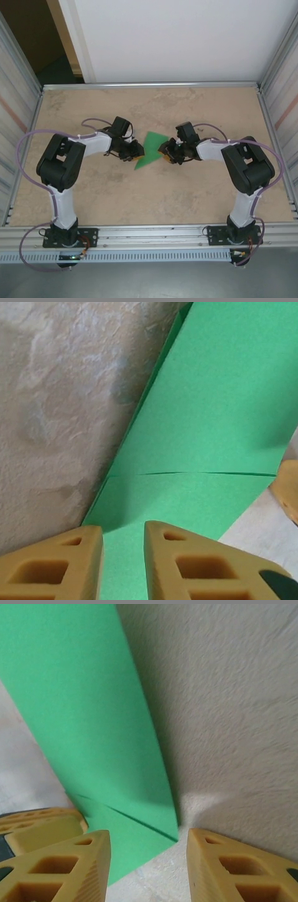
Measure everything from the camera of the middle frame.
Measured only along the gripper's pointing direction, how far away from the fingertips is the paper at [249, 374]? 1.3 in
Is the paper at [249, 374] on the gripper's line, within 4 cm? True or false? False
